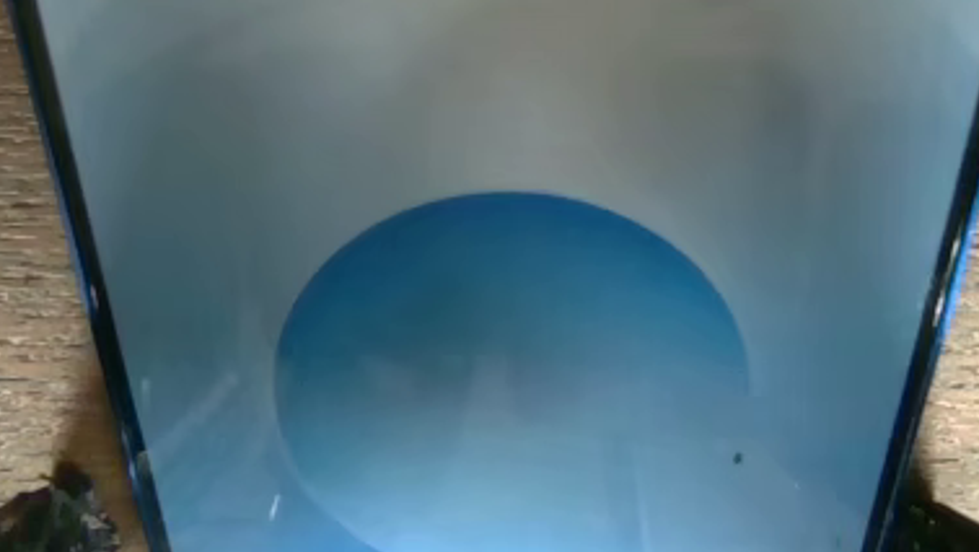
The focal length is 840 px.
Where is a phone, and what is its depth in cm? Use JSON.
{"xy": [519, 84], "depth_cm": 6.7}
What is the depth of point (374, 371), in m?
0.08
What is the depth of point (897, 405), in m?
0.08
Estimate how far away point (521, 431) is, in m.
0.08
